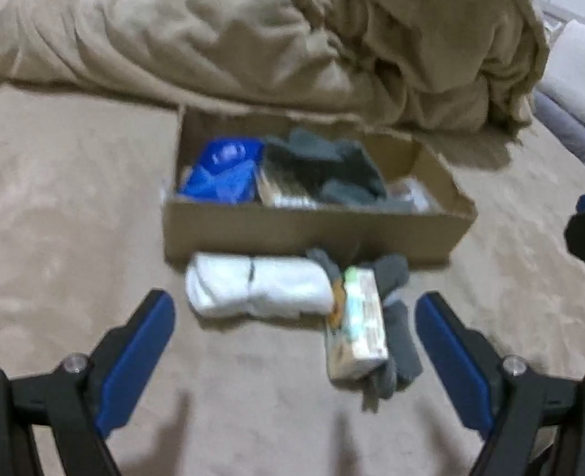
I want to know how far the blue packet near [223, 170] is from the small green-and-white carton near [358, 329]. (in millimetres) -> 153 mm
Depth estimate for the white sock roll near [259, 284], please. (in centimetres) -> 20.7 cm
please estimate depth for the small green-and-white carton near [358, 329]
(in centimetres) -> 19.1 cm
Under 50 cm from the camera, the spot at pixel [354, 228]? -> yep
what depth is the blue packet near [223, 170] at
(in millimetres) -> 252 mm
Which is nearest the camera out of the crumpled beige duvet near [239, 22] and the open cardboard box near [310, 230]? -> the open cardboard box
